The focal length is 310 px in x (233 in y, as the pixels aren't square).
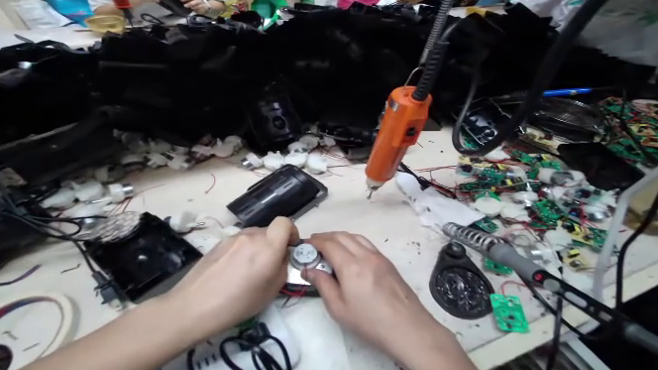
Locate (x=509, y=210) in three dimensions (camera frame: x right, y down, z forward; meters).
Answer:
(0.242, 0.043, 0.441)

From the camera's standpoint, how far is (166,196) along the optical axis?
0.461m

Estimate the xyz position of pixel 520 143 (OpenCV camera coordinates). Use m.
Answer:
(0.353, -0.101, 0.566)

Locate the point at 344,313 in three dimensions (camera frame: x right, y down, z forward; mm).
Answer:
(14, 135, 299)

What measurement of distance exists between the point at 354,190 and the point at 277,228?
7.44 inches

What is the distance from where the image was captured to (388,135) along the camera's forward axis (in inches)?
11.09

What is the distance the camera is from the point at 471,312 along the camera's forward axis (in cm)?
38.5

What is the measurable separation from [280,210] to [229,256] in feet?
0.452

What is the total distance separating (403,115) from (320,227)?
258 mm

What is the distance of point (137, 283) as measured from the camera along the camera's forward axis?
14.30 inches

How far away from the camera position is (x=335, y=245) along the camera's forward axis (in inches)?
13.31

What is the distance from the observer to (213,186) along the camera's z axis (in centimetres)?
47.8

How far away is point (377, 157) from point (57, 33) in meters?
1.083

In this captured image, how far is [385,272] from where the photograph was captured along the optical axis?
12.39 inches

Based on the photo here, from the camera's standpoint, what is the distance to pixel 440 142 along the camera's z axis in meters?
0.567

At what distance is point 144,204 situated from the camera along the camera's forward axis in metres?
0.444

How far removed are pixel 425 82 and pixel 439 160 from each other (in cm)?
35.1
